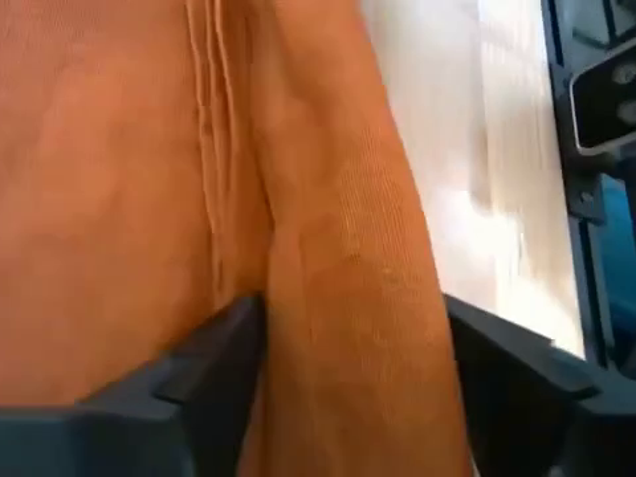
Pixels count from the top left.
What distance separates the bracket @ (634,92) from the camera?
6.7 inches
Relative to where the hand is now, is the bracket @ (634,92) left or right?
Right
To line the tool tip up with the bracket @ (634,92), do you move up or down in the image?
Up
you're the gripper. is the towel @ (351,330) less than 1.2 inches from your fingertips? True or false?
True
